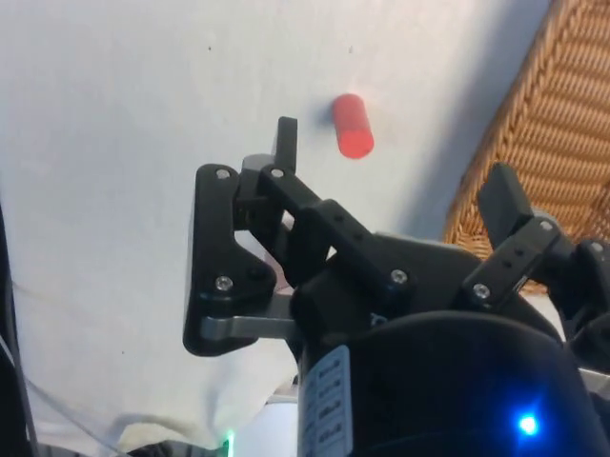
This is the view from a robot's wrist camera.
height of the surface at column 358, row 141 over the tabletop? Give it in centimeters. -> About 6.3 centimeters.
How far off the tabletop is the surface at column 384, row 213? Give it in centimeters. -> About 0.0 centimeters.
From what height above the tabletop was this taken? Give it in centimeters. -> About 46.5 centimeters.
